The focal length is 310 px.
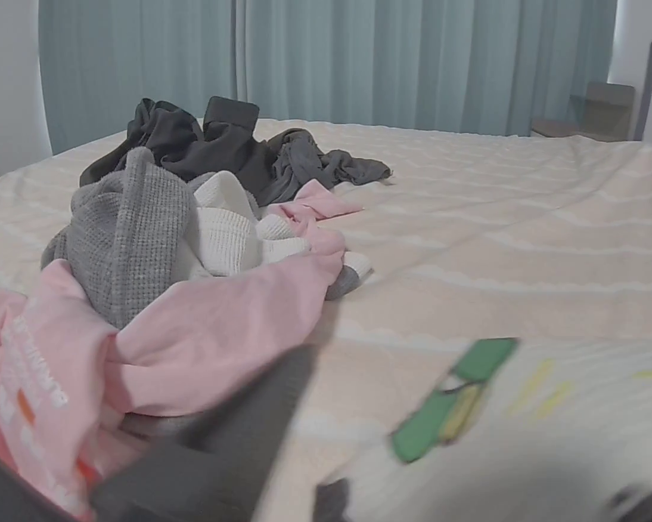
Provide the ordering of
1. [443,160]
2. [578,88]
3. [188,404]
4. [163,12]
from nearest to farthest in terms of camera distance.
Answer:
[188,404]
[443,160]
[578,88]
[163,12]

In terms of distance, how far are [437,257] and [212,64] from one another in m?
1.436

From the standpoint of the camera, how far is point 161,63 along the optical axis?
4.208 feet

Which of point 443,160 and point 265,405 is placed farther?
point 443,160

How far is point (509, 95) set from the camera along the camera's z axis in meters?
1.034

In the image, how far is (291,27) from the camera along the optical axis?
1073mm

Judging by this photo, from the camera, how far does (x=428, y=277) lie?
0.278 meters

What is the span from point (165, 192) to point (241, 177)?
16.6cm

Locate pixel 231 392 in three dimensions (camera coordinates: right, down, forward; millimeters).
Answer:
(-48, 67, 155)

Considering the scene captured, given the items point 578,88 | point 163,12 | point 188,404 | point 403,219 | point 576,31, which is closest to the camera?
point 188,404

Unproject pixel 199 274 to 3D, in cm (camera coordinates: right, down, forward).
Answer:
(-8.0, 1.0, 19.6)

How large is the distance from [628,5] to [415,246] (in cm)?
153.4

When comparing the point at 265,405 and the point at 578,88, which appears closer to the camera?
the point at 265,405

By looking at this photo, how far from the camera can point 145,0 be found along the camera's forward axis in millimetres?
1115

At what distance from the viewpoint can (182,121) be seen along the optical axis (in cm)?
34.9

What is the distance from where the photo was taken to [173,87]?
4.392 feet

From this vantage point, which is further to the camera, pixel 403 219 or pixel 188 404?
pixel 403 219

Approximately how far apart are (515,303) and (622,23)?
1.532 metres

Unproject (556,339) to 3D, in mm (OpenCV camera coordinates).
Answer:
(171, 69, 197)

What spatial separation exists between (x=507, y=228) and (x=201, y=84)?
4.894 ft

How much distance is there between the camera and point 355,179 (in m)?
0.497

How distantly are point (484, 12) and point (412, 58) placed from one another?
36.6cm

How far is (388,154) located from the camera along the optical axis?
26.06 inches
